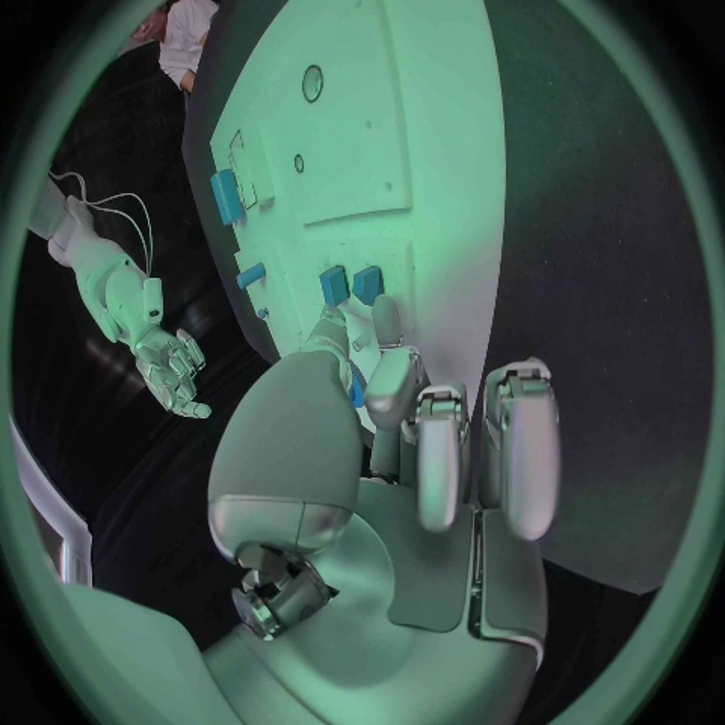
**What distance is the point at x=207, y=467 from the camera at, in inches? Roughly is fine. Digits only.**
24

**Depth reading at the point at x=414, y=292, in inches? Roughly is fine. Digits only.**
5

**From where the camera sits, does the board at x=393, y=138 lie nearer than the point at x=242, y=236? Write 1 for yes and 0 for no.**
1

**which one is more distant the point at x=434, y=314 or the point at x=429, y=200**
point at x=434, y=314

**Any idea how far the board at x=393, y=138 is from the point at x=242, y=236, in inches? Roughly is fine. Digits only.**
12

